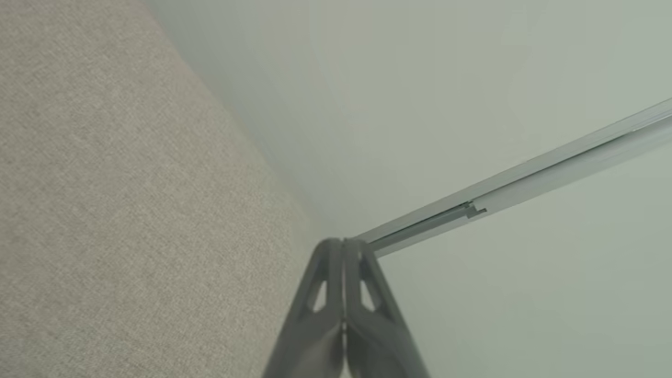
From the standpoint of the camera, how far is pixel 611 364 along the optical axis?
0.965 meters

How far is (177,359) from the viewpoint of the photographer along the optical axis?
23.6 cm

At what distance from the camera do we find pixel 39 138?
0.228m

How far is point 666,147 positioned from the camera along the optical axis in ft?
2.276

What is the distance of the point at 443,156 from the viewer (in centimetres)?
74.2

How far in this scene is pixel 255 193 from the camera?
396mm

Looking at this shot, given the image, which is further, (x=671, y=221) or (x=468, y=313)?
(x=468, y=313)

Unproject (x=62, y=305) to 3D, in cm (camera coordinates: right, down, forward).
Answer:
(-12.1, 5.2, 19.6)

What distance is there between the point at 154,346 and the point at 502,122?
62.3 cm

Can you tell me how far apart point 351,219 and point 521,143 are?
316 mm

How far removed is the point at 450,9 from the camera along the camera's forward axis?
619mm

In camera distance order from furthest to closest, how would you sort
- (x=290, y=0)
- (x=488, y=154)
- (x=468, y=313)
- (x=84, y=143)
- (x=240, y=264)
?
(x=468, y=313), (x=488, y=154), (x=290, y=0), (x=240, y=264), (x=84, y=143)

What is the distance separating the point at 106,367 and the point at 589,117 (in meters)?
0.730

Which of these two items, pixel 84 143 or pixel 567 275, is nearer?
pixel 84 143

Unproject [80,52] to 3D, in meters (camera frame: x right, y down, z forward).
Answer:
(-0.158, -0.084, 0.286)

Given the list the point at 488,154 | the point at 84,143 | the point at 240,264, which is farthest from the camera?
the point at 488,154

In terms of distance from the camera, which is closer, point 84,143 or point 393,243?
point 84,143

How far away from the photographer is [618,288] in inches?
33.63

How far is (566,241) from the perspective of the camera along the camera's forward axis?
81.3 cm

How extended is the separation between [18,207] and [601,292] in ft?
3.172

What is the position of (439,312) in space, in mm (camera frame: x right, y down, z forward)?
(221, 261, 929)

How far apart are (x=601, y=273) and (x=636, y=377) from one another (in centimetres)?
35.7

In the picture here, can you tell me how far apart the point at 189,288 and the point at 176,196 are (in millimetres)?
64
